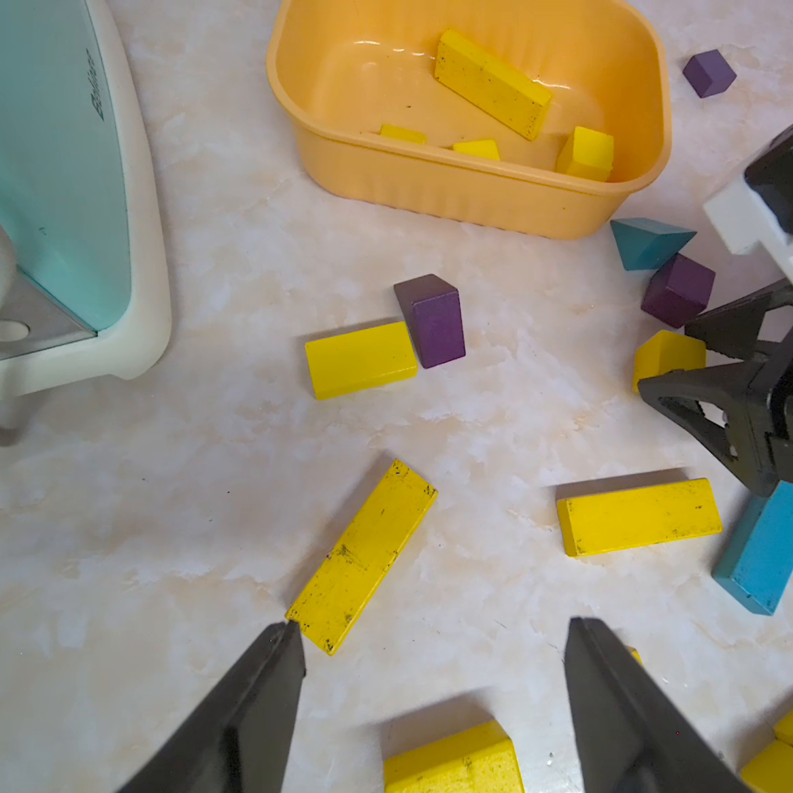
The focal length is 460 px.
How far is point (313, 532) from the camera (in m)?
0.244
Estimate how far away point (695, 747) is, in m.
0.062
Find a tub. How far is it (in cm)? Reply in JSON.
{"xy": [443, 187], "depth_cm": 28.0}
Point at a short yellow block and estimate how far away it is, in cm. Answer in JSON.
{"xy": [455, 771], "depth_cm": 19.7}
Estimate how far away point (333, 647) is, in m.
0.217
